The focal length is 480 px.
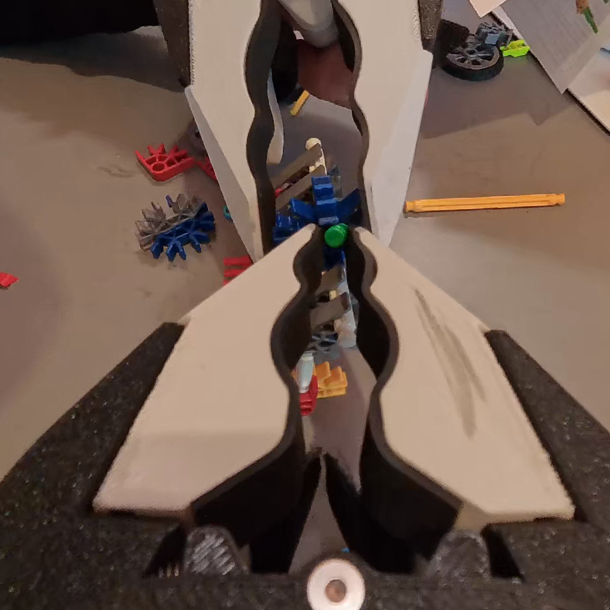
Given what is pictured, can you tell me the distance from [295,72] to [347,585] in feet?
0.586

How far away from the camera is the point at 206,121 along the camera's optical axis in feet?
0.500

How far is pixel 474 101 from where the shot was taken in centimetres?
29.6

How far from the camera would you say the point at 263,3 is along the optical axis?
0.486ft

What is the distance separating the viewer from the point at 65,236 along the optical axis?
9.93 inches

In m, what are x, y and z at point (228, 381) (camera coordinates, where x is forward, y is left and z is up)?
(0.084, 0.012, -0.013)

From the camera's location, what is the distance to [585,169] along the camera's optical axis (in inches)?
10.36

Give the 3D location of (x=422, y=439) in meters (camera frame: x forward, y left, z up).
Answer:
(0.073, -0.018, -0.020)

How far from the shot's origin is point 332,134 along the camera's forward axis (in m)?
0.284

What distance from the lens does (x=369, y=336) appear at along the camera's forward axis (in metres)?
0.109

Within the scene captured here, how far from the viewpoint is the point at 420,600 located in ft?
0.169

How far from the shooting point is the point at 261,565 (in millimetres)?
175

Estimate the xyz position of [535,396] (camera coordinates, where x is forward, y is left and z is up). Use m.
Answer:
(0.078, -0.039, -0.015)
